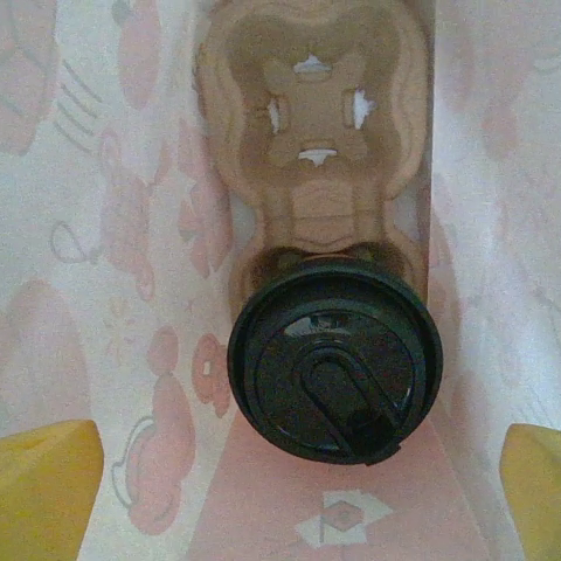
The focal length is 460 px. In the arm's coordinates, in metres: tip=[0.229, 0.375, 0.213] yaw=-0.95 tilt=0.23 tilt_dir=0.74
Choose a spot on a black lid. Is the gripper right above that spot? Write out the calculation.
Black lid: pixel (337, 347)
Going straight down, the gripper lands at: (308, 320)
Error right in the picture ≈ 0.010 m
Error up in the picture ≈ -0.010 m
Picture right, in the arm's axes = (cos(yaw), sin(yaw)) = (cos(-0.95), sin(-0.95)) = (0.582, -0.813)
Picture up, in the arm's axes = (-sin(yaw), cos(yaw)) = (0.813, 0.582)
Move = error right × picture right + error up × picture up = 0.010 × (0.582, -0.813) + (-0.010) × (0.813, 0.582) = (-0.002, -0.014) m
Goal = tip + move = (0.229, 0.375) + (-0.002, -0.014) = (0.227, 0.361) m
Length of the move = √((-0.002)² + (-0.014)²) = 0.014 m
Lined up (within 0.02 m)? 0.014 < 0.02, so yes
